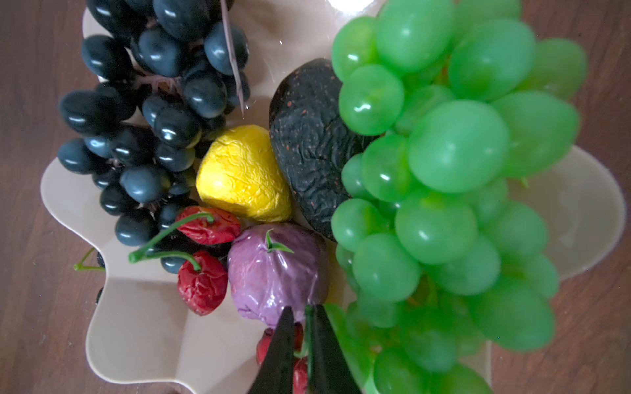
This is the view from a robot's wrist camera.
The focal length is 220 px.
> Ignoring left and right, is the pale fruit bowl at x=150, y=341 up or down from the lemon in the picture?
Down.
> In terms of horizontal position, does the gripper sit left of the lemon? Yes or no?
No.
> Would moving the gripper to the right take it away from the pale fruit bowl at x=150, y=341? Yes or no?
Yes.
